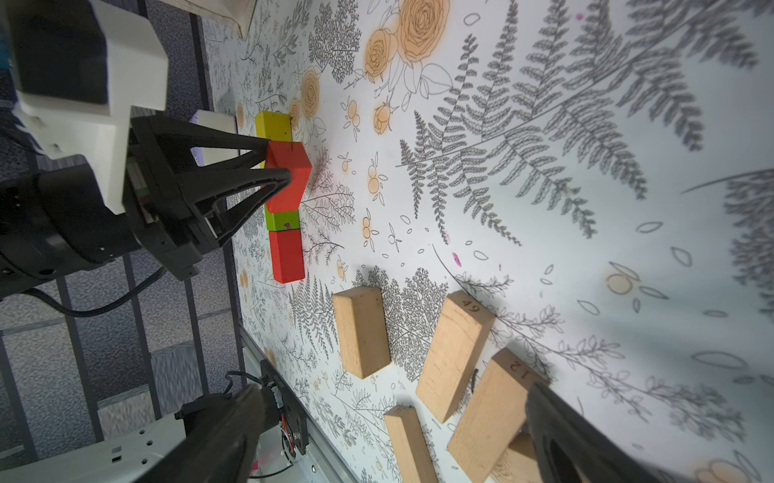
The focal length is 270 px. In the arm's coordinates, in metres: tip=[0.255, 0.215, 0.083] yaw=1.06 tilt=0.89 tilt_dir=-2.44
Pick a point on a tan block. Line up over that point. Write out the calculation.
Tan block: pixel (466, 320)
Where the gripper would land: (497, 330)
Gap right in the picture ≈ -0.011 m
Gap up in the picture ≈ 0.004 m
Picture right, in the arm's axes = (cos(yaw), sin(yaw)) = (cos(1.06), sin(1.06)) = (0.489, 0.872)
Picture up, in the arm's axes = (-sin(yaw), cos(yaw)) = (-0.872, 0.489)
Move = gap right × picture right + gap up × picture up = -0.011 × (0.489, 0.872) + 0.004 × (-0.872, 0.489) = (-0.009, -0.008) m
Goal = tip + move = (0.255, 0.215) + (-0.009, -0.008) = (0.246, 0.207) m
Distance to move = √((-0.009)² + (-0.008)²) = 0.012 m
Lined up before moving (within 0.02 m)? 0.012 < 0.02, so yes
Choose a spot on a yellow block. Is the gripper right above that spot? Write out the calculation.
Yellow block: pixel (272, 123)
Where the gripper would land: (497, 330)
Gap right in the picture ≈ -0.256 m
Gap up in the picture ≈ 0.132 m
Picture right, in the arm's axes = (cos(yaw), sin(yaw)) = (cos(1.06), sin(1.06)) = (0.489, 0.872)
Picture up, in the arm's axes = (-sin(yaw), cos(yaw)) = (-0.872, 0.489)
Move = gap right × picture right + gap up × picture up = -0.256 × (0.489, 0.872) + 0.132 × (-0.872, 0.489) = (-0.240, -0.159) m
Goal = tip + move = (0.255, 0.215) + (-0.240, -0.159) = (0.015, 0.056) m
Distance to move = √((-0.240)² + (-0.159)²) = 0.288 m
Lined up (within 0.02 m)? 0.288 ≥ 0.02, so no
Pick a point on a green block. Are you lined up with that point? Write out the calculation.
Green block: pixel (280, 222)
Where the gripper would land: (497, 330)
Gap right in the picture ≈ -0.254 m
Gap up in the picture ≈ 0.031 m
Picture right, in the arm's axes = (cos(yaw), sin(yaw)) = (cos(1.06), sin(1.06)) = (0.489, 0.872)
Picture up, in the arm's axes = (-sin(yaw), cos(yaw)) = (-0.872, 0.489)
Move = gap right × picture right + gap up × picture up = -0.254 × (0.489, 0.872) + 0.031 × (-0.872, 0.489) = (-0.151, -0.206) m
Goal = tip + move = (0.255, 0.215) + (-0.151, -0.206) = (0.104, 0.009) m
Distance to move = √((-0.151)² + (-0.206)²) = 0.255 m
Lined up (within 0.02 m)? 0.255 ≥ 0.02, so no
